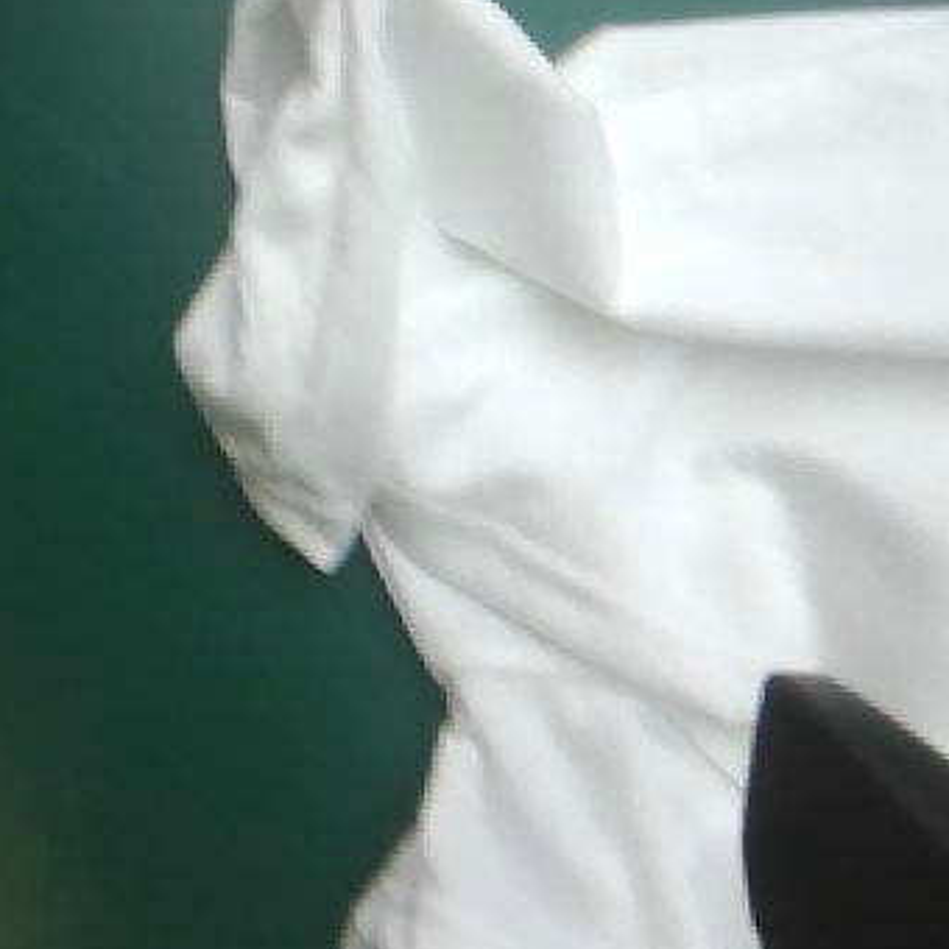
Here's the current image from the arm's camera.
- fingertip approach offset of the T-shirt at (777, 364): 20.4 centimeters
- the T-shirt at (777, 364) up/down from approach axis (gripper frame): 3.3 centimeters down
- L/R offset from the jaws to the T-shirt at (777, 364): 10.8 centimeters to the right
